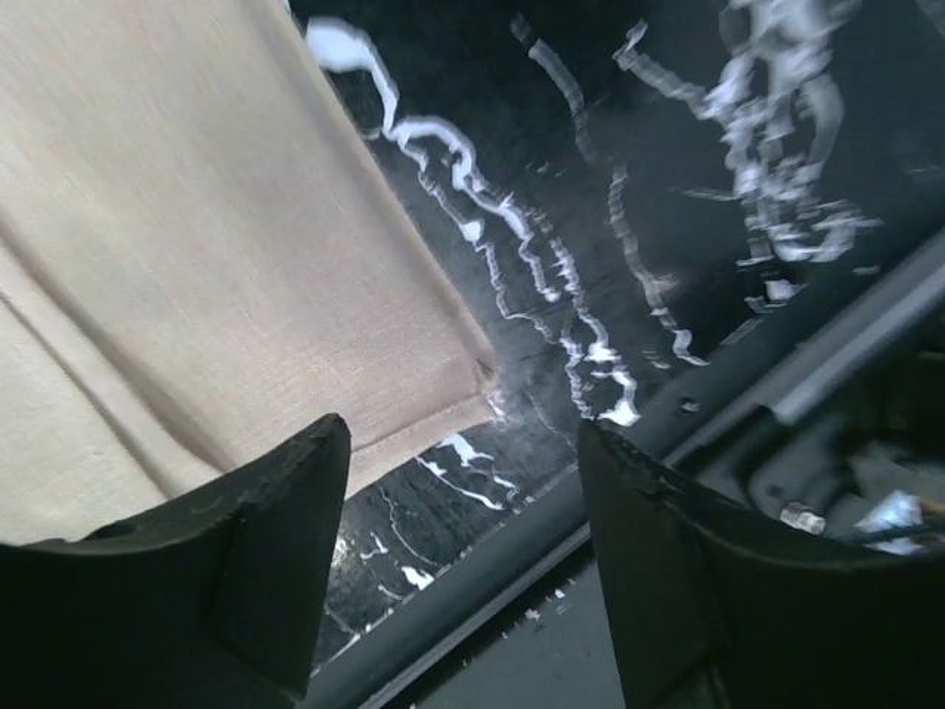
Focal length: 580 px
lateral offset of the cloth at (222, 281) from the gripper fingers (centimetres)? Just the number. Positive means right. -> -7.8
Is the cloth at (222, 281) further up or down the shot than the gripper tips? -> up
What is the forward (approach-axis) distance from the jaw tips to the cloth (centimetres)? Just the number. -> 5.4
